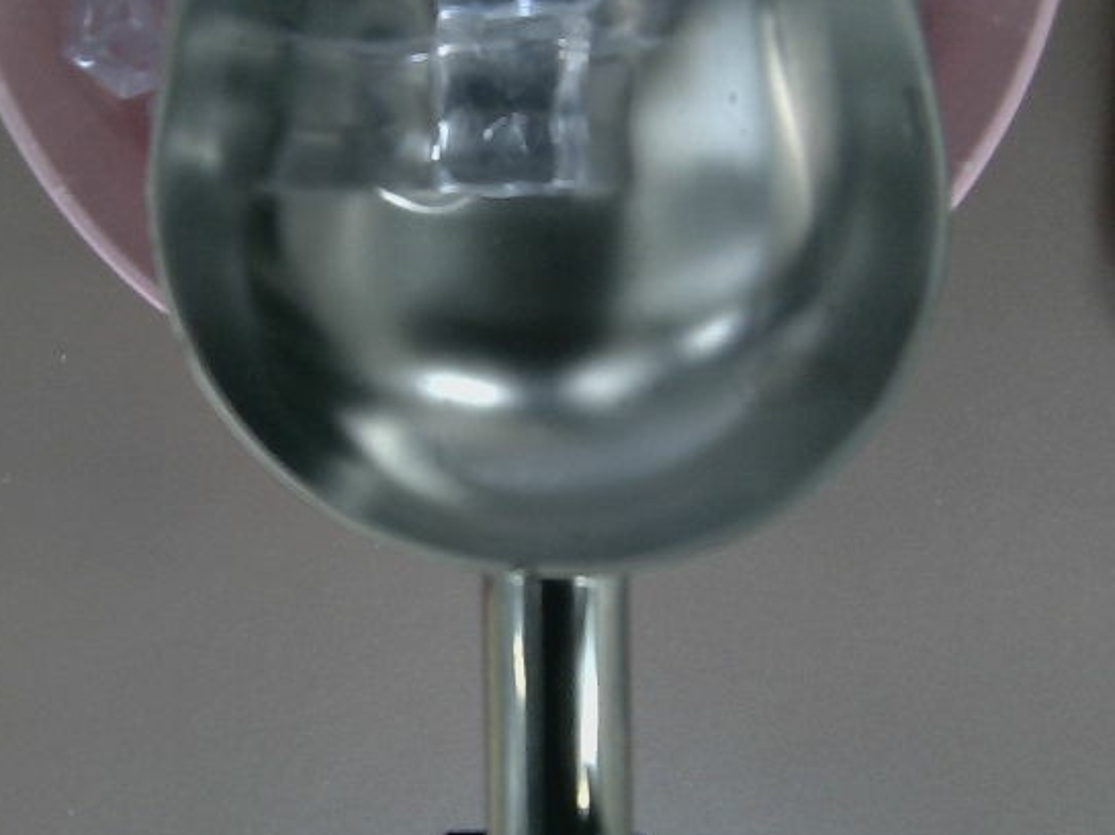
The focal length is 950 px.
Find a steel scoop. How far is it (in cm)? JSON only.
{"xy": [541, 234], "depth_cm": 13.3}
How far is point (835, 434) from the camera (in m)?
0.138
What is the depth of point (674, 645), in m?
0.282
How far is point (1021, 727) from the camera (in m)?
0.290
